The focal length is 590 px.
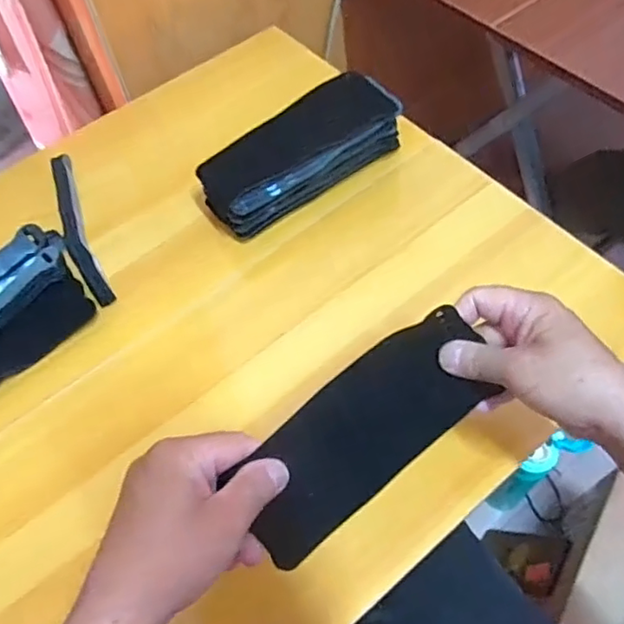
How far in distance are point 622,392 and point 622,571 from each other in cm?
43.1

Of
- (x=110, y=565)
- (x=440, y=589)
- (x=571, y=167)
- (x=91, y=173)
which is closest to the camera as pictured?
(x=110, y=565)

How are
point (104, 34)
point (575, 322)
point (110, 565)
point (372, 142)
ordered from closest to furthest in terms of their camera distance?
point (110, 565) → point (575, 322) → point (372, 142) → point (104, 34)

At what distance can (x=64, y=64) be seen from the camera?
83.7 cm

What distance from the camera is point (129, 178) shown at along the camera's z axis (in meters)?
0.694

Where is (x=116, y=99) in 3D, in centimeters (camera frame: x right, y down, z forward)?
(-27.9, -30.3, 83.6)

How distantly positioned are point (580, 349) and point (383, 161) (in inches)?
13.53

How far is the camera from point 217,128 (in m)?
0.697

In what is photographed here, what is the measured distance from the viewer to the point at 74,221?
23.49 inches

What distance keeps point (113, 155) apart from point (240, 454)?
469 mm

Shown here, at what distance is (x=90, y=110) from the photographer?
2.988 ft

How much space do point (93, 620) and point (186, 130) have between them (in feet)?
1.819

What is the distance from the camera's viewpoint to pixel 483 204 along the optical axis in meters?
0.592

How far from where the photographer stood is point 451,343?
404 mm

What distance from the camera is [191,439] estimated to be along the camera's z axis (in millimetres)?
327

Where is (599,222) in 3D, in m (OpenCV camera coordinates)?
(0.450, -0.140, 0.917)

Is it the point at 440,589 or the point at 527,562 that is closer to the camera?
the point at 440,589

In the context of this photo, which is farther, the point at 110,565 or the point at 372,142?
the point at 372,142

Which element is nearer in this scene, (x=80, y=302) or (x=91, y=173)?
(x=80, y=302)

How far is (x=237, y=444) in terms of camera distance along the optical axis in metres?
0.347

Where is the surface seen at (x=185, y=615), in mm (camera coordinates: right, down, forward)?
(-98, 235, 453)

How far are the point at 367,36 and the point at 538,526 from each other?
78.9 centimetres

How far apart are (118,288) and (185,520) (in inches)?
12.26
